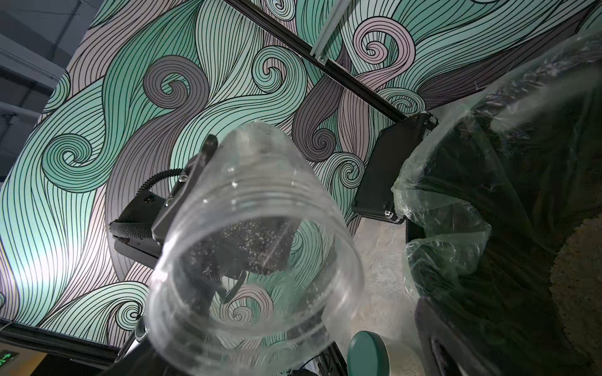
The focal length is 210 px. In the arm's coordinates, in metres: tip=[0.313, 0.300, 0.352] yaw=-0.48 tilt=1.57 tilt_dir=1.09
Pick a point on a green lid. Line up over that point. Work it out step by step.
Green lid: pixel (367, 353)
Going straight down, the gripper lands at: (307, 306)
Offset right in the picture: about -0.194 m (as if seen from straight overhead; perspective puts the point's pixel right of the landing spot)
Offset up in the picture: about 0.129 m (as if seen from straight overhead; perspective puts the point's pixel below the landing spot)
Picture right, in the arm's axes = (cos(yaw), sin(yaw)) = (cos(-0.48), sin(-0.48)) = (0.887, -0.462)
Picture up, in the arm's axes = (-sin(yaw), cos(yaw)) = (0.462, 0.887)
Move = offset right * picture right + offset up * picture up = -0.194 * (0.887, -0.462) + 0.129 * (0.462, 0.887) = (-0.112, 0.204) m
Goal = tip + move = (0.313, 0.300) + (-0.112, 0.204) = (0.201, 0.504) m
Distance to move = sqrt((-0.112)^2 + 0.204^2) = 0.233 m
Lined up to begin with (within 0.02 m)? 0.233 >= 0.02, so no
